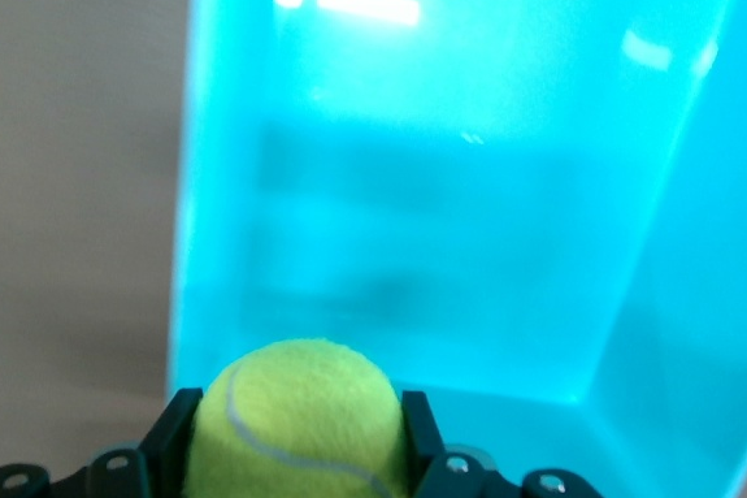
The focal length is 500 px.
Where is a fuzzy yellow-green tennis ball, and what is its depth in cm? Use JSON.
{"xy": [296, 460], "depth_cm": 11.6}
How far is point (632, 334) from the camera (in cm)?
27.9
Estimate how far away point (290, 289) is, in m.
0.289
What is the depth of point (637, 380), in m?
0.271
